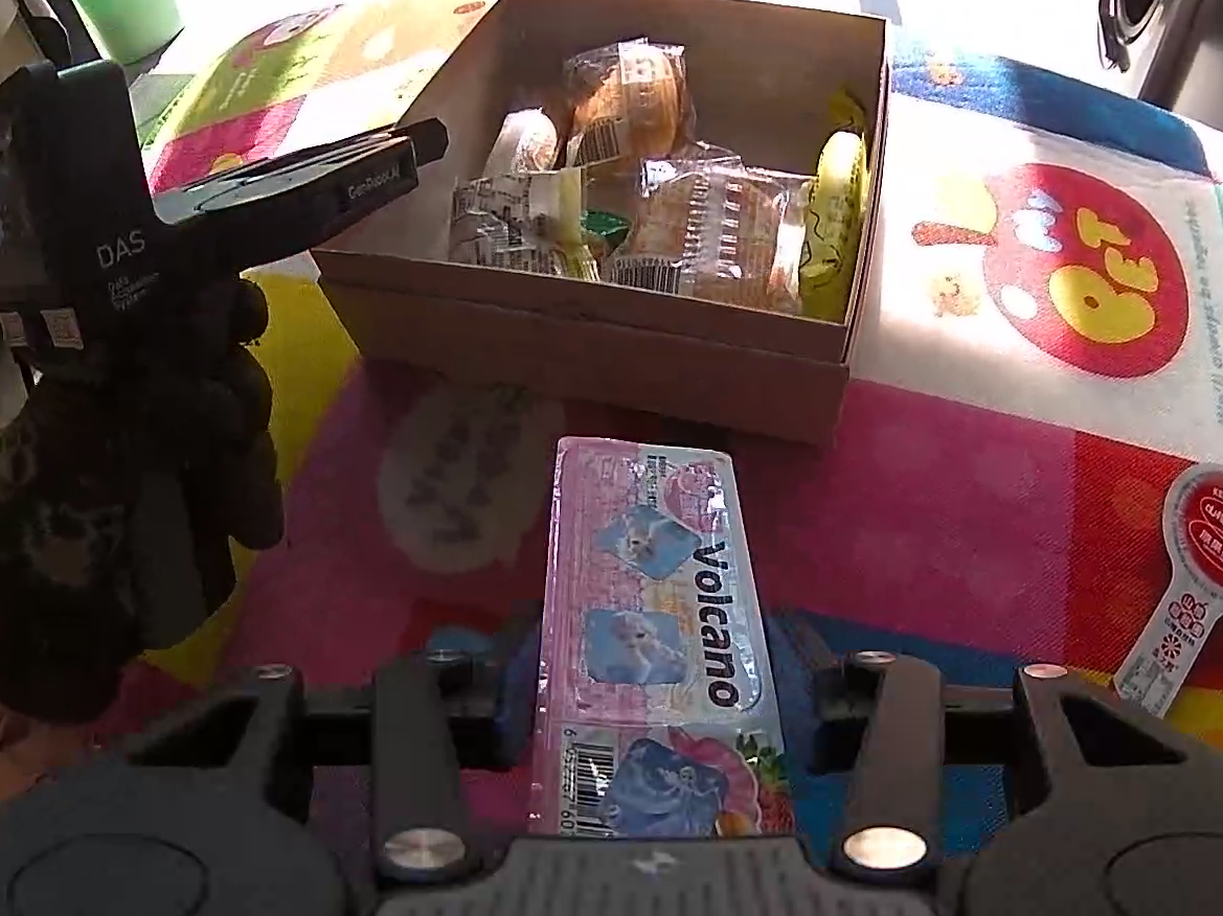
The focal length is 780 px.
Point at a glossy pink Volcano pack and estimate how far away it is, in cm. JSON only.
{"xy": [658, 736], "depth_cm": 10.6}
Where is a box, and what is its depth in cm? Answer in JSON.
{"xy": [763, 66], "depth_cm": 35.4}
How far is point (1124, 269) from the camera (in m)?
0.33
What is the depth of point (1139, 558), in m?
0.26
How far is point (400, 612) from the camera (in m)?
0.27
